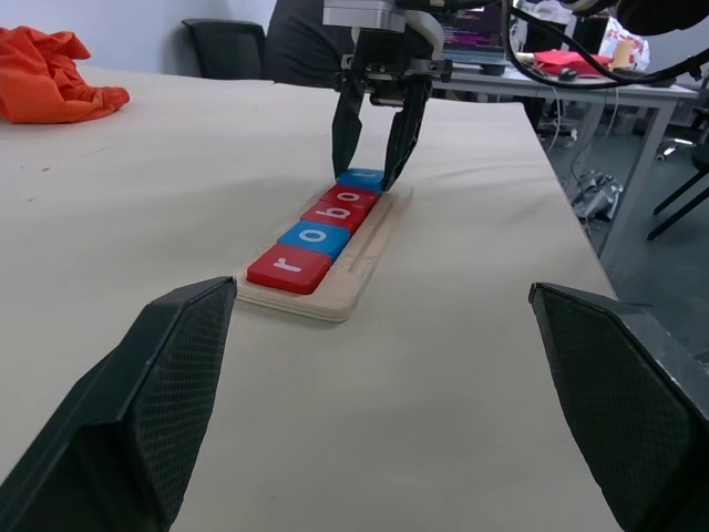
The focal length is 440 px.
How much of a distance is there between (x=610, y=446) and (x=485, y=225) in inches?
9.25

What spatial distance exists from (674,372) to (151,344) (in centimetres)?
7.6

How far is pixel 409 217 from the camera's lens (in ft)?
0.960

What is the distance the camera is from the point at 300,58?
1127 millimetres

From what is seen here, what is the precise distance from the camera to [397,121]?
0.298 meters

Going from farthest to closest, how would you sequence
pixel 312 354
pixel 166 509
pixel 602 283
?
pixel 602 283 > pixel 312 354 > pixel 166 509

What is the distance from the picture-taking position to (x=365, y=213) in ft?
0.858

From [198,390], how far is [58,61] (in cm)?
53.3

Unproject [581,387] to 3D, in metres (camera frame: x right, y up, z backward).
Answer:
(0.042, -0.022, -0.081)

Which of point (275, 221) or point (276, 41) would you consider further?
point (276, 41)

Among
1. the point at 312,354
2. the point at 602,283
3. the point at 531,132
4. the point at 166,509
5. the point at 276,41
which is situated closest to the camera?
the point at 166,509

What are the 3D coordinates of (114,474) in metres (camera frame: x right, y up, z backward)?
(-0.032, -0.028, -0.058)

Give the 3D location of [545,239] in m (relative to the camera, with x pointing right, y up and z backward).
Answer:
(0.124, 0.019, -0.282)

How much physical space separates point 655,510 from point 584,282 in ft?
0.665

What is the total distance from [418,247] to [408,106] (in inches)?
3.99

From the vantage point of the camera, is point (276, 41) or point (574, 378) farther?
point (276, 41)

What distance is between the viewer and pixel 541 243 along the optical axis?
279 millimetres

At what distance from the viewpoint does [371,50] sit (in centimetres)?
28.1

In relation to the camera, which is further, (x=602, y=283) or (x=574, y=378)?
(x=602, y=283)

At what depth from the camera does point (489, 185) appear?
357mm

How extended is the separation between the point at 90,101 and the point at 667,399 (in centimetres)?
54.5

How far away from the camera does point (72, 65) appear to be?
1.569 feet

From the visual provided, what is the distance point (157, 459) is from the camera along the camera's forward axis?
0.063m
